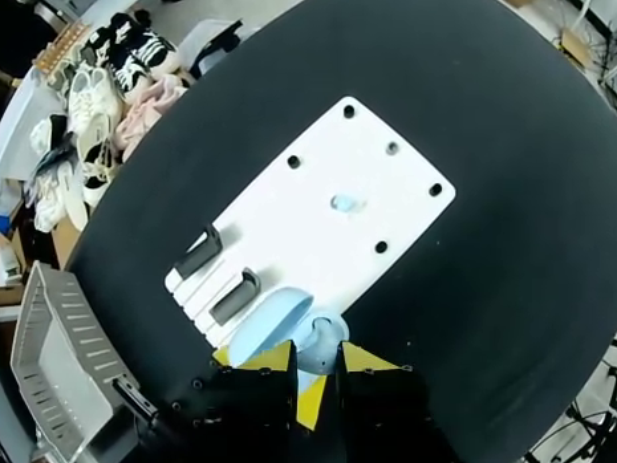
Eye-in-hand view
### Please tell me whether the spot at (346, 120) or the case near (317, 333) is farther from the camera.
the spot at (346, 120)

### Find the distance between the spot at (349, 146) and the camera.
27.6 centimeters

### dist the case near (317, 333) to the spot at (230, 17)?
178.8 centimeters

### How far does the spot at (357, 263) lie from the point of view of this shot?
26.3 centimeters

